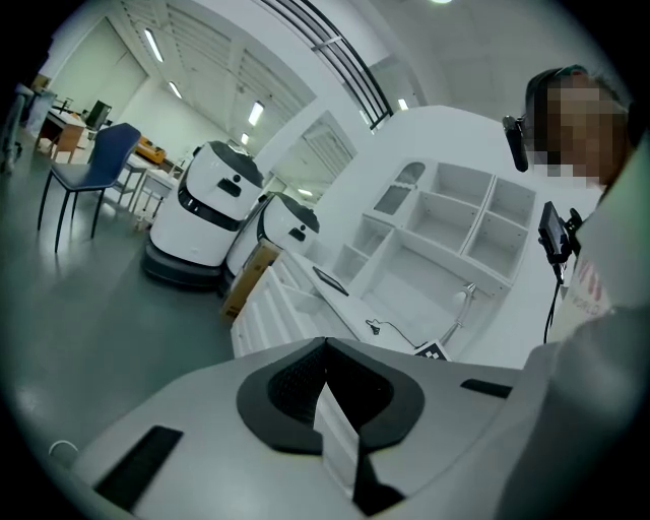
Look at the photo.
| the white machine at (202, 218) depth (millimetres) | 822 |
| camera range to the point at (234, 329) (millimetres) | 878 |
| far object the point at (318, 271) vs the point at (325, 296) | point at (318, 271) |
